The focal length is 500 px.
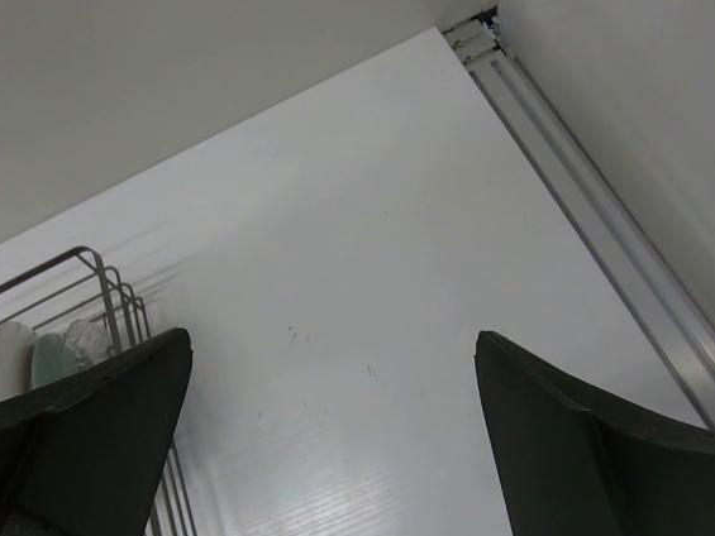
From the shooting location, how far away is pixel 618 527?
0.069 m

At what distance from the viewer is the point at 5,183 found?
1.884 feet

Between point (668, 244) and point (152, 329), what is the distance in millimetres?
532

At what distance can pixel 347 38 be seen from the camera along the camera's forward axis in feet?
1.904

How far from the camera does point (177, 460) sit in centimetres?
47.8

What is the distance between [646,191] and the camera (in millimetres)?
469

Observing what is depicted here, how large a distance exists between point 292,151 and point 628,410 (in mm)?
546

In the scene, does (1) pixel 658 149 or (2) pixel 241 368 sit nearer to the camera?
(1) pixel 658 149

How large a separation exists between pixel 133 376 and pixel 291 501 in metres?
0.381

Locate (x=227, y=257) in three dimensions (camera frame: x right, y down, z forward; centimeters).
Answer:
(-14.7, -1.2, 55.8)

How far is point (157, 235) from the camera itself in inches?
23.30

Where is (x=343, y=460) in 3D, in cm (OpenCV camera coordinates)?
(-1.3, 17.5, 44.5)

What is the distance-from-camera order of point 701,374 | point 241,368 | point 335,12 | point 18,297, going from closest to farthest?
point 701,374, point 241,368, point 335,12, point 18,297

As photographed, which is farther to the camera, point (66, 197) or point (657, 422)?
point (66, 197)

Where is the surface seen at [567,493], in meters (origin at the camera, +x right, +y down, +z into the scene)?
(0.037, 0.039, 0.085)

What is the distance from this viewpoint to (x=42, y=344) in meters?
0.403

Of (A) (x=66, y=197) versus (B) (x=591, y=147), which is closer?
(B) (x=591, y=147)

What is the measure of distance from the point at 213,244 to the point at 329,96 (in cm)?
22.9

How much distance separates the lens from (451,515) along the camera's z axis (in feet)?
1.340

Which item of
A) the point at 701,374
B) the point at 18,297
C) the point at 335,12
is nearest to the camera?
the point at 701,374

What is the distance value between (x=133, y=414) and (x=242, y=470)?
1.287 ft

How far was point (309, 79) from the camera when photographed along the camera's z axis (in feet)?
1.999

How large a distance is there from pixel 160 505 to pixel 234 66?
1.527 feet
